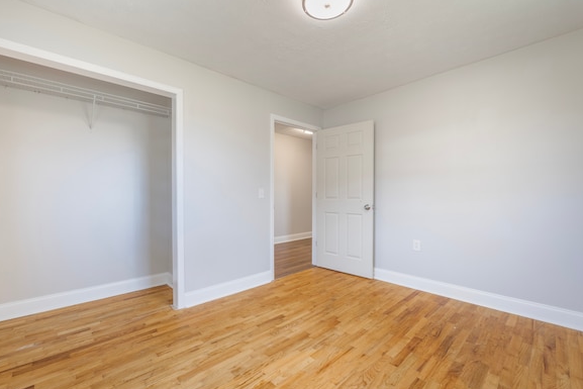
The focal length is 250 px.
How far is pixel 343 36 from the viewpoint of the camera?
212 cm

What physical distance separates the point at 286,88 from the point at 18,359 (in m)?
3.45

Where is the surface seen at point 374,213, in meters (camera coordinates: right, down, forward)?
(1.12, 0.26, 3.37)

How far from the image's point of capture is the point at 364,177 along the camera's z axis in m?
3.35

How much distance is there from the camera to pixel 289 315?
2316mm

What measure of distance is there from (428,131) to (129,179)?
141 inches

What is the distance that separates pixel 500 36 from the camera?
2182 millimetres

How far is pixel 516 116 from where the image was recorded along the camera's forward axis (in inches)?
94.1

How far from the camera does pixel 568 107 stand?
217 centimetres

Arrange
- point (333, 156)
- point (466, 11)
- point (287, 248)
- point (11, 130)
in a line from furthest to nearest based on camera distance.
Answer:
1. point (287, 248)
2. point (333, 156)
3. point (11, 130)
4. point (466, 11)

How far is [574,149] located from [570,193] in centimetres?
38

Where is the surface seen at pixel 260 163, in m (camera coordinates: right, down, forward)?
(-0.41, -0.40, 3.13)

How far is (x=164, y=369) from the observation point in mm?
1584

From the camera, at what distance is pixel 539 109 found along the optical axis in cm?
229

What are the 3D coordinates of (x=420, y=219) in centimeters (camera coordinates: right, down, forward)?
(155, 31, 298)

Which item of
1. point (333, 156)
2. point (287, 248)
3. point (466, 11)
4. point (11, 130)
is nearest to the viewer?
point (466, 11)

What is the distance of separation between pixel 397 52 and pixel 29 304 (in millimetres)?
4233

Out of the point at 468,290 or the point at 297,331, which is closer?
the point at 297,331

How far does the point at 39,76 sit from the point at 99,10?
1092 mm

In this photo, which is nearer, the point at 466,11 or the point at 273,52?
the point at 466,11

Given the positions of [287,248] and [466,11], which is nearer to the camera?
[466,11]

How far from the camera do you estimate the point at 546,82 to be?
2.26 metres

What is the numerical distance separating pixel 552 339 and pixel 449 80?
2.55 metres
